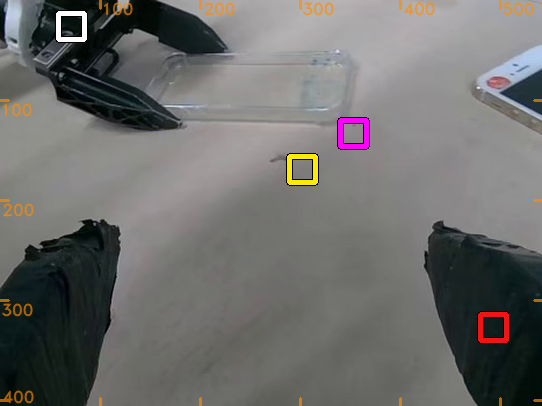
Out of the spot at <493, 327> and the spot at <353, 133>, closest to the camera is the spot at <493, 327>.
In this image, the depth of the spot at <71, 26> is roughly 26 cm.
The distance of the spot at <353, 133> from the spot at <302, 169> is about 4 cm.
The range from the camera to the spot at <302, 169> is 22 cm.
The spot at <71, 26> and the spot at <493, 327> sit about 27 cm from each other.
